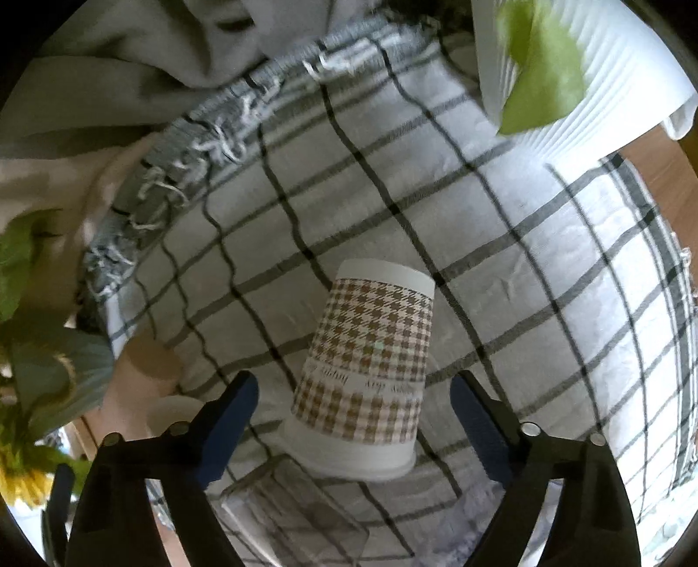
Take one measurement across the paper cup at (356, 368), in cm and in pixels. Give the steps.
Physical size ≈ 5.4 cm
Edge pixels: (305, 362), (424, 377)
Apparent size = √((424 - 305)² + (377 - 362)²) = 120 px
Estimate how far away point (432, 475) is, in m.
0.15
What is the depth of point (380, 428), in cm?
10.0
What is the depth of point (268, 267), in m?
0.18
